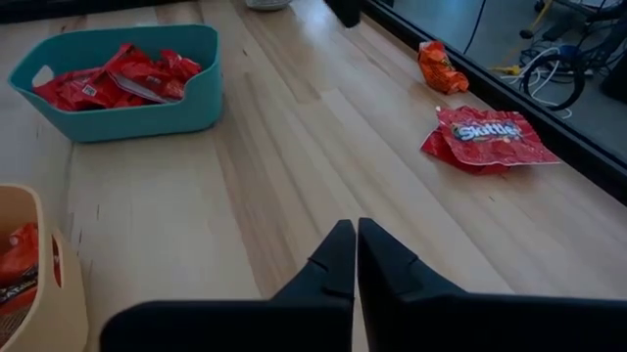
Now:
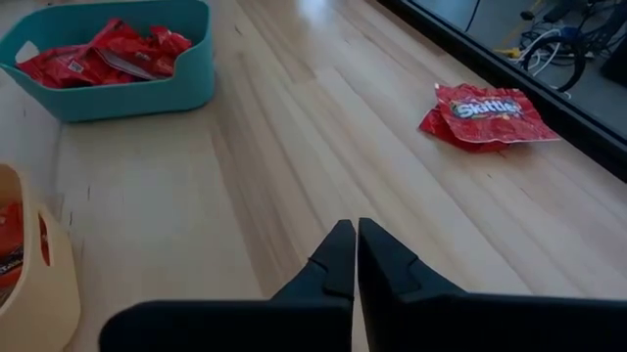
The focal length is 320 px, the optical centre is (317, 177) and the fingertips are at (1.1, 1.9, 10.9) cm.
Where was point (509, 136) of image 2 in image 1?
[510, 159]
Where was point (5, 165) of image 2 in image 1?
[22, 190]
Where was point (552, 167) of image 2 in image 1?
[553, 190]
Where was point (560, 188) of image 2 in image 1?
[562, 211]
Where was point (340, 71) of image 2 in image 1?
[344, 93]
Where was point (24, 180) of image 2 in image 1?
[39, 205]
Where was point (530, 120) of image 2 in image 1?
[530, 143]
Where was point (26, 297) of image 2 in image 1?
[41, 318]
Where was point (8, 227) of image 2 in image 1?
[20, 248]
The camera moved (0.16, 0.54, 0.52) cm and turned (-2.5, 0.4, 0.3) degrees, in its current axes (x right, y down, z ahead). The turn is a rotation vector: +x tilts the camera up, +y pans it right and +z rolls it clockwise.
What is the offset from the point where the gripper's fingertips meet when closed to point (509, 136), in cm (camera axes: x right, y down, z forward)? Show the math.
Match in image 1: (510, 159)
Lens distortion: small
Without the rotation = (510, 159) rotated by (2.5, -0.4, -0.3) degrees = (507, 144)
Shift in y = 144 − 136 = 8 px, too small to triangulate
Depth by eye ≈ 25.1 cm
Right of the camera ≈ 15.2 cm
Down from the camera ≈ -3.3 cm
From the fingertips = (right, down, depth) − fingertips = (15.2, -3.3, 25.1) − (1.1, 1.9, 10.9) = (14.1, -5.2, 14.2) cm
Is that point where the fingertips would close? no
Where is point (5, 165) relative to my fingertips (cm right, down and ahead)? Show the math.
Match in image 1: (22, 190)
Lens distortion: small
Without the rotation = (22, 190) rotated by (2.5, -0.4, -0.3) degrees = (18, 178)
Shift in x = 18 − 5 = 13 px
Pixels from centre = 18 − 317 = -299 px
Depth = (focal length × move right − pixels from centre × move ahead) ÷ shift = (320 × 0.16 − (-299) × 0.52) ÷ 13 = (51.2 − (-155.48)) ÷ 13 = 206.68 ÷ 13 = 15.9 cm
Right of the camera ≈ -15.7 cm
Down from the camera ≈ -0.6 cm
From the fingertips = (right, down, depth) − fingertips = (-15.7, -0.6, 15.9) − (1.1, 1.9, 10.9) = (-16.8, -2.5, 5.0) cm
Is that point where the fingertips would close? no
